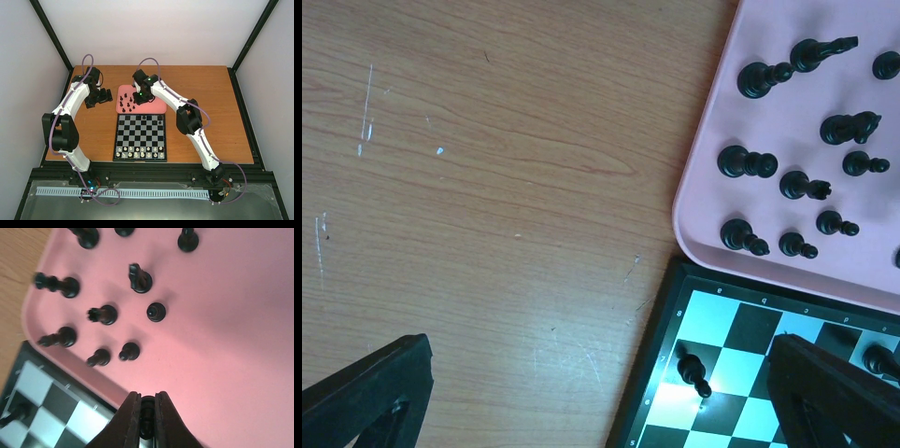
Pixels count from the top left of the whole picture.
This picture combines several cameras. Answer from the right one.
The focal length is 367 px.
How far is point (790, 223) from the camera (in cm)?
23.3
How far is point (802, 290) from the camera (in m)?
0.23
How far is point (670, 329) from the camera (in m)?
0.22
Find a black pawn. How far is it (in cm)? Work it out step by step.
Position in the image: (693, 371)
Edge pixels: (683, 381), (705, 371)
Size in the image = √((705 - 683)² + (381 - 371)²) = 24 px
Physical size ≈ 1.5 cm
Depth = focal length × physical size / size in the image = 367 × 1.5 / 24 = 22.9 cm
